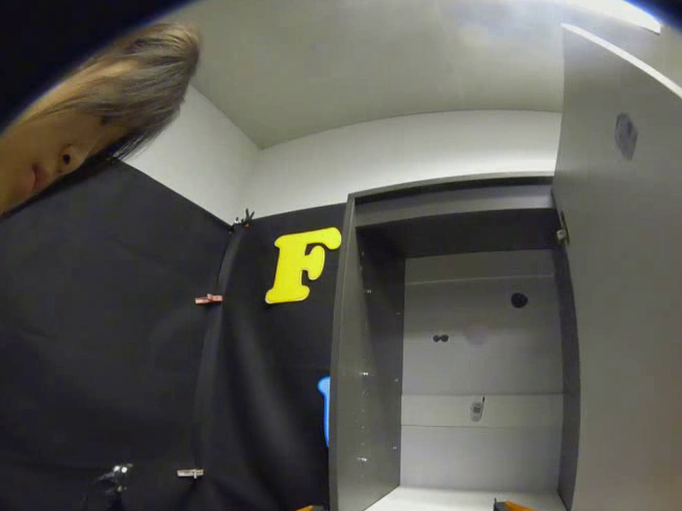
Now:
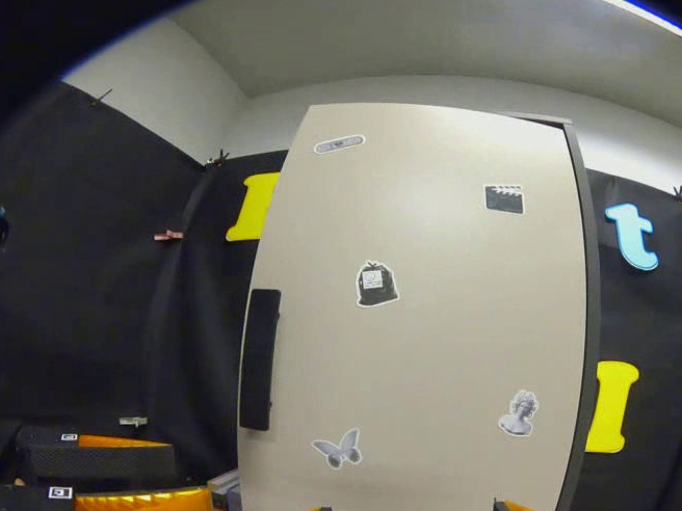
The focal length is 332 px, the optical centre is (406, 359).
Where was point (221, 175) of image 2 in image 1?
[251, 235]
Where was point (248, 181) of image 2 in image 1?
[279, 242]
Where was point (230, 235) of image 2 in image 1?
[269, 297]
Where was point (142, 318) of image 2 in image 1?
[192, 377]
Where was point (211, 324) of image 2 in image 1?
[261, 382]
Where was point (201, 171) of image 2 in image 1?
[230, 232]
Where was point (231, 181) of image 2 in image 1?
[262, 242]
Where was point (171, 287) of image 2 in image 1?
[216, 347]
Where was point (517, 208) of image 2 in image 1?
moved
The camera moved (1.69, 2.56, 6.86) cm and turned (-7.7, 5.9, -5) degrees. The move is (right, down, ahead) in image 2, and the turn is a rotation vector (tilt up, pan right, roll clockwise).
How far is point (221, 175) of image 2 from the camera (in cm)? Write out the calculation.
Match in image 1: (251, 235)
Lens distortion: too large to triangulate
Depth by eye ≈ 90.6 cm
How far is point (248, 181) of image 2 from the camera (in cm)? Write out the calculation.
Match in image 1: (279, 242)
Lens distortion: too large to triangulate
Depth by eye ≈ 88.9 cm
